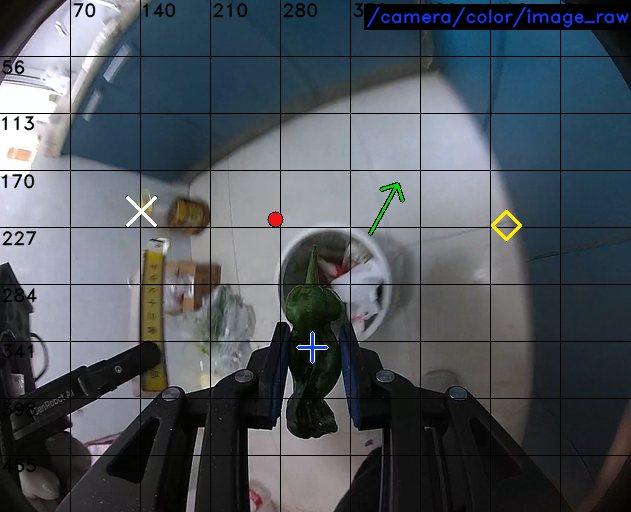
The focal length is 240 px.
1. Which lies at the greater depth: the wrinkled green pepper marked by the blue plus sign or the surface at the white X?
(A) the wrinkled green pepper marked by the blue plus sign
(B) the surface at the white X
B
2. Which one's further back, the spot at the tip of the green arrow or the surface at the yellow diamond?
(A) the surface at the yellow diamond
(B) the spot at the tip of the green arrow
B
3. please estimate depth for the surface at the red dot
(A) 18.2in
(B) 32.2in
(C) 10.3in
B
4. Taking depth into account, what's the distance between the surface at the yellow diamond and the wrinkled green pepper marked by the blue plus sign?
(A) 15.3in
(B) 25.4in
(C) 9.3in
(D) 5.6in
B
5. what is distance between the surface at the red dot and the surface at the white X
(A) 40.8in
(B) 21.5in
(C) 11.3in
B
